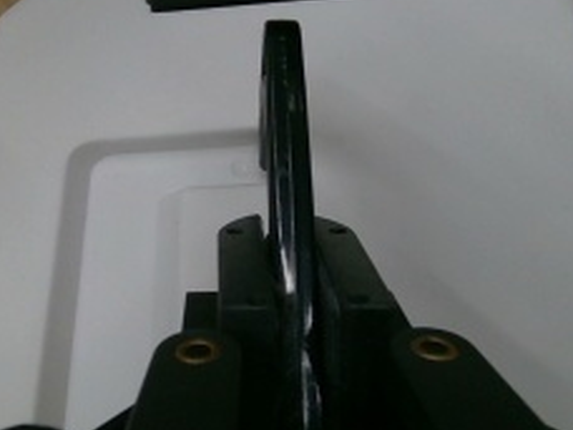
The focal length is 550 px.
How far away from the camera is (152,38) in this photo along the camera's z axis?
18.6cm

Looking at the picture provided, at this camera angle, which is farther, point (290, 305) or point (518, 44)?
point (518, 44)

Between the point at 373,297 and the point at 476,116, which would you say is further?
the point at 476,116

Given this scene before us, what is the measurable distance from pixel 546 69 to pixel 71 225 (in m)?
0.155

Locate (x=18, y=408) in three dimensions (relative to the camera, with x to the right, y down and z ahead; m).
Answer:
(-0.073, 0.053, 0.142)

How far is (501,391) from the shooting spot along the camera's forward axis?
62mm

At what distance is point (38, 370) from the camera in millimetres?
147

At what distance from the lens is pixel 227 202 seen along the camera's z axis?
0.558 ft

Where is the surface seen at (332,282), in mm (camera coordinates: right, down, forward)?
(7, 10, 81)

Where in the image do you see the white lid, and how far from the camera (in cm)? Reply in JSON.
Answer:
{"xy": [483, 172], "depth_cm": 16.4}

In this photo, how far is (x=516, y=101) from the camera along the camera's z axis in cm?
17.1

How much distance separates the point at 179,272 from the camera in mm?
163

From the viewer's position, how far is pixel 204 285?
161 mm

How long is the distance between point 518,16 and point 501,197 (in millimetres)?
64

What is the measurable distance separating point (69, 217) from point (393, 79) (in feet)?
0.367

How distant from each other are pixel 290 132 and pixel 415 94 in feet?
0.307

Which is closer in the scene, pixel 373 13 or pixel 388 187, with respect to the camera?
pixel 388 187

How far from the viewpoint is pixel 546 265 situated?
6.02 inches
